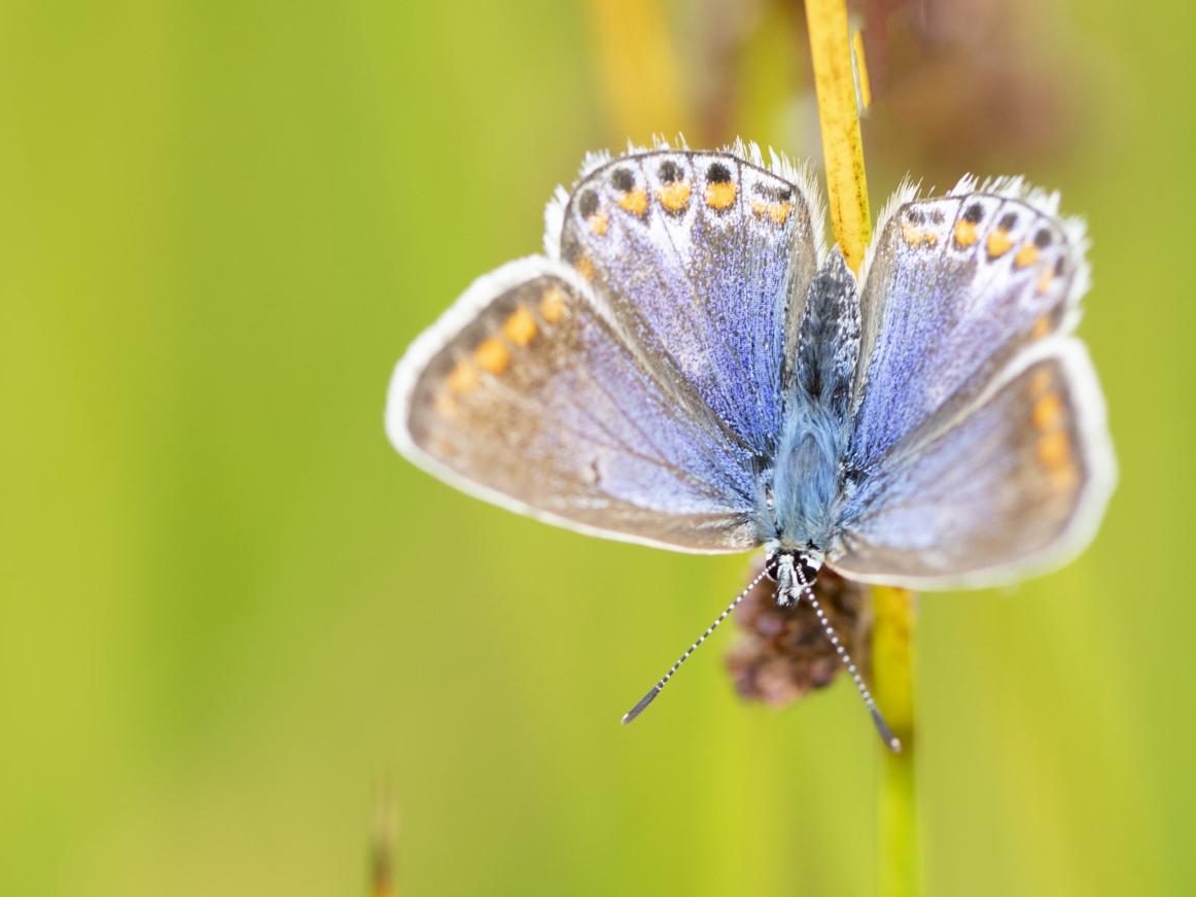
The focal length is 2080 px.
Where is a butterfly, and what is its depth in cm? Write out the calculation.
Pixel: (778, 377)
Edge pixels: (411, 352), (1100, 403)
Size in pixels = √((1100 − 411)² + (403 − 352)²) = 691 px
True size ≈ 2.8 cm
Depth = focal length × true size ÷ size in pixels = 2080 × 2.8 ÷ 691 = 8.4 cm
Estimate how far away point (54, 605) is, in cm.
11.1
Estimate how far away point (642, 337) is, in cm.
8.9
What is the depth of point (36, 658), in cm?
10.9
